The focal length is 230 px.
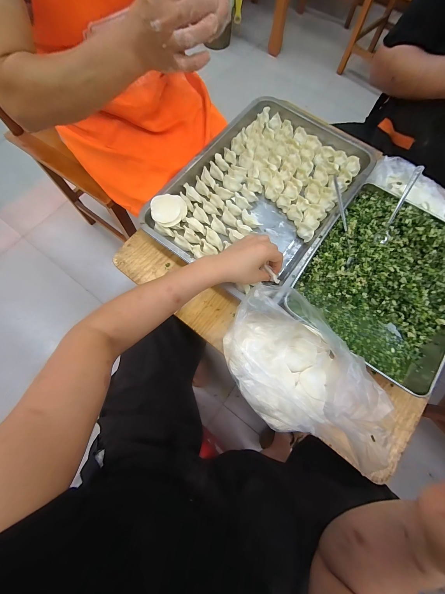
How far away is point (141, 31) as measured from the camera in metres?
0.292

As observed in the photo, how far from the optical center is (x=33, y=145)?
0.636 m

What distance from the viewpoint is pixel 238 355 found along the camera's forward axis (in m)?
0.385

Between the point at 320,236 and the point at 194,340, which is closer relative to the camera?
the point at 320,236

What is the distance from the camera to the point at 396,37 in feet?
1.783

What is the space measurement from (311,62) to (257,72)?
1.092 feet

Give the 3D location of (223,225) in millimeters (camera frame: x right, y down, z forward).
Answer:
(3, -151, 489)

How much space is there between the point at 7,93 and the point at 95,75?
0.124 meters

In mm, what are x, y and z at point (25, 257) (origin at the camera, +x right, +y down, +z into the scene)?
(-908, -184, 1062)

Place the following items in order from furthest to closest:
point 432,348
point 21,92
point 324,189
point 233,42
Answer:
point 233,42 → point 324,189 → point 432,348 → point 21,92

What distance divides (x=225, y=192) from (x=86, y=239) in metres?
0.805

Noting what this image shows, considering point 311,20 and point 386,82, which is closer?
point 386,82

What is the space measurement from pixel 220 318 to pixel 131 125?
47.6 centimetres

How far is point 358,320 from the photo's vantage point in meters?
0.449

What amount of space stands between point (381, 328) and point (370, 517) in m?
0.295

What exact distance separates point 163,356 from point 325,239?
1.359ft

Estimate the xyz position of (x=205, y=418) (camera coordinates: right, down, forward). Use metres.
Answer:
(-0.064, 0.447, 0.850)

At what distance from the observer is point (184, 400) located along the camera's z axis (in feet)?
1.589

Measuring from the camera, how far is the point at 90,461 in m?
0.401

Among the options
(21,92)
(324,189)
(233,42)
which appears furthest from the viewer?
(233,42)

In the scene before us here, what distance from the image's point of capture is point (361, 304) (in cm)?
45.2

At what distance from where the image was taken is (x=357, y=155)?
0.542 meters

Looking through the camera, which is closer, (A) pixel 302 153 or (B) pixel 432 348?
(B) pixel 432 348
